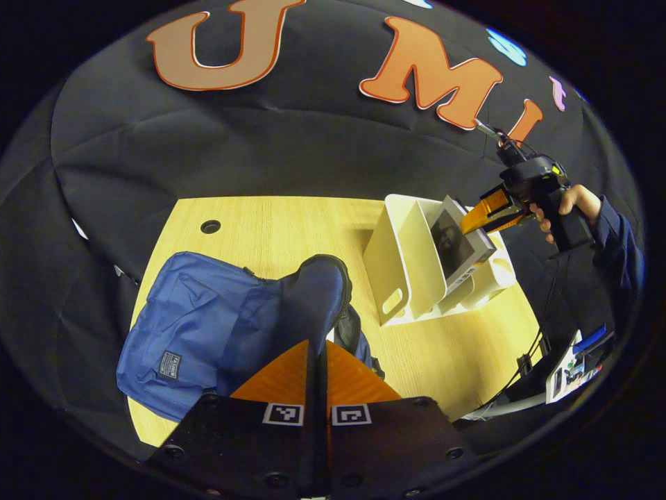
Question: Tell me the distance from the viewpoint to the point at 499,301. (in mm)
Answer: Approximately 557 mm.

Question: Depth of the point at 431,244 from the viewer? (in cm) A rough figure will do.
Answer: Roughly 42 cm from the viewpoint.

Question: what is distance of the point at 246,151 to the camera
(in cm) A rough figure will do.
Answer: Depth: 48 cm.

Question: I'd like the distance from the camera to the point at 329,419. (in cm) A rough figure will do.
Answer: Somewhere near 6 cm.

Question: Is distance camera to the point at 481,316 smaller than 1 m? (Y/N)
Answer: Y

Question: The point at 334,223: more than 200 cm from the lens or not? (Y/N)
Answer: N

